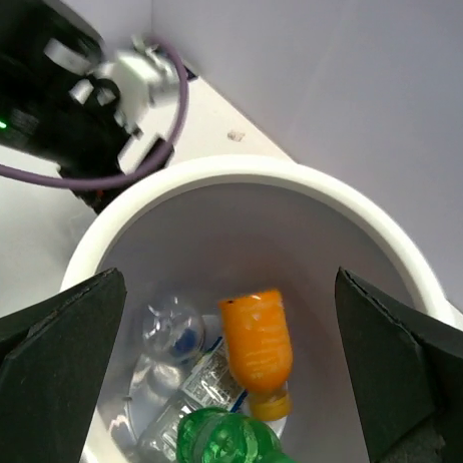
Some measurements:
**hand lined up w/ the bin at pixel column 256, row 173 to within 1 in?**
No

**The green plastic bottle at pixel column 225, row 444 closer than 6 in to the fingertips?**
No

**Please say if the stubby orange plastic bottle at pixel column 261, row 349 is on the left or right of the tool.**
right

**With 1 in more along my pointing direction, would I still be short of the stubby orange plastic bottle at pixel column 261, row 349?**
Yes

**From the fingertips, how far forward (along the gripper axis) is the bin at pixel column 256, row 173? Answer in inches. Round it. Just the number.**
6

